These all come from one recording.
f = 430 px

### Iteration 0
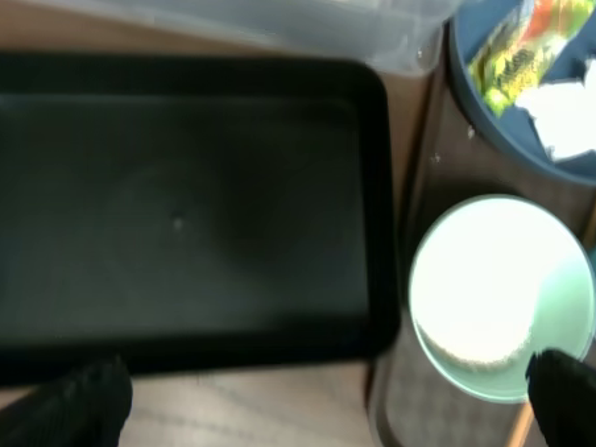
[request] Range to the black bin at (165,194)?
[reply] ~0.288 m
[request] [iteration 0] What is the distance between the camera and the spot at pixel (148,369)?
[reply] ~0.251 m

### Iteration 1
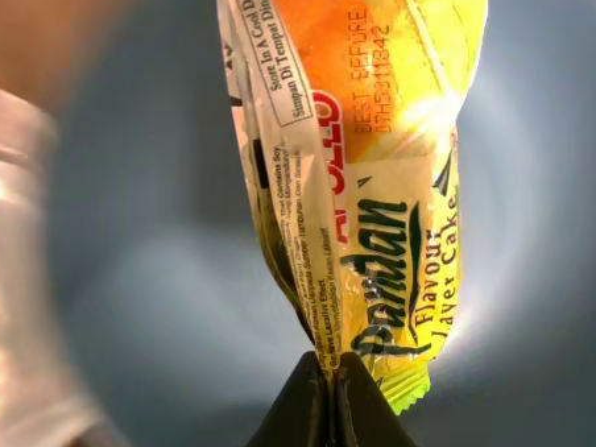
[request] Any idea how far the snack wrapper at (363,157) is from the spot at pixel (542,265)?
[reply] ~0.118 m
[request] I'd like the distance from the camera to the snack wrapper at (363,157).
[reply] ~0.092 m
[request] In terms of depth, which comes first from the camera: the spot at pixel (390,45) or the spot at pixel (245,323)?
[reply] the spot at pixel (390,45)
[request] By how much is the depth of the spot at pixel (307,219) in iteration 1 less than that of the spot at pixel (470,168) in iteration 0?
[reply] 0.222 m
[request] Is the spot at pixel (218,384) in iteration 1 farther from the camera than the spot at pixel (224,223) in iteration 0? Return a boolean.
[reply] false
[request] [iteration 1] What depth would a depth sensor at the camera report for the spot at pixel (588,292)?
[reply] ~0.166 m
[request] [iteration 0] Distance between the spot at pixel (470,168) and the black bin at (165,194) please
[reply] ~0.215 m
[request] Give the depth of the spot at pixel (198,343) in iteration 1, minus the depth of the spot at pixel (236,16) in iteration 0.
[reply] -0.111 m
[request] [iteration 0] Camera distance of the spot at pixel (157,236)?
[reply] ~0.284 m
